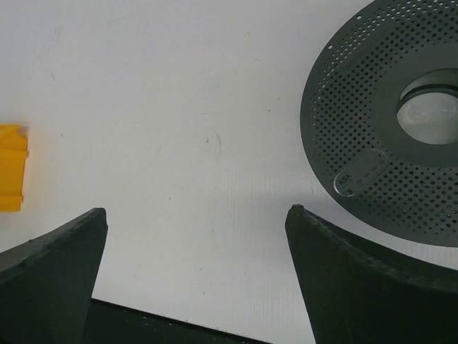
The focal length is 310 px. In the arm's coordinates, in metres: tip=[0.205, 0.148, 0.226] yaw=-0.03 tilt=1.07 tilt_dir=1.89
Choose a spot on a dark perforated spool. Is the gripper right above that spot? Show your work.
Dark perforated spool: at (396, 179)
Where the gripper would land: (303, 205)
Gap right in the picture: about 0.084 m
Gap up in the picture: about 0.021 m
Picture right, in the arm's axes = (cos(yaw), sin(yaw)) = (cos(-0.03), sin(-0.03)) = (1.000, -0.030)
Picture up, in the arm's axes = (-sin(yaw), cos(yaw)) = (0.030, 1.000)
Move = gap right * picture right + gap up * picture up = 0.084 * (1.000, -0.030) + 0.021 * (0.030, 1.000) = (0.085, 0.018) m
Goal = tip + move = (0.205, 0.148) + (0.085, 0.018) = (0.290, 0.166) m
Distance to move = sqrt(0.085^2 + 0.018^2) = 0.087 m
Lined up (within 0.02 m)? 0.087 >= 0.02, so no
